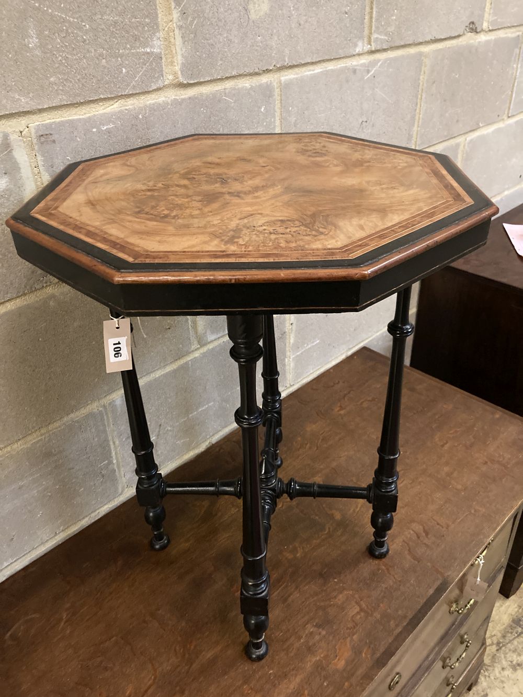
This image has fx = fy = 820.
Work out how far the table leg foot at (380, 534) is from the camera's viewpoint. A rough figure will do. I'd estimate 144 cm.
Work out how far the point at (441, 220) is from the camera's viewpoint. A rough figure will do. I'd estimate 104 cm.
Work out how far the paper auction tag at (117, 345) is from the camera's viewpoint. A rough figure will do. I'd estimate 113 cm.
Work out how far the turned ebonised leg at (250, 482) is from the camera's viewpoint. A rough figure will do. I'd estimate 118 cm.
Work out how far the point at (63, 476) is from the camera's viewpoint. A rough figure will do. I'd estimate 150 cm.
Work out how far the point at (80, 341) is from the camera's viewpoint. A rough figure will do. I'd estimate 142 cm.
